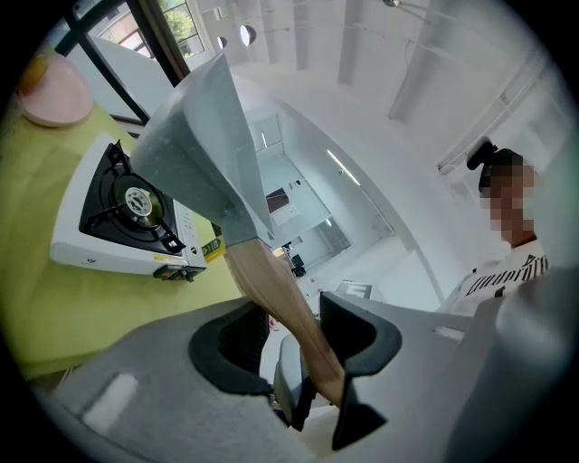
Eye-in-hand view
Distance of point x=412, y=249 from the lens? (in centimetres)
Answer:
122.8
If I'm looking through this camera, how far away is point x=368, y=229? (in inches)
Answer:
125.2
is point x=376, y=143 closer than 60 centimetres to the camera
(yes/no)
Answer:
No
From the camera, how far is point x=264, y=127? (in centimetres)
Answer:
303.3
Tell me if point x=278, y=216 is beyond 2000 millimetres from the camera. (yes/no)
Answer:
Yes
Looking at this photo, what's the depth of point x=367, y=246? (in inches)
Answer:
121.1
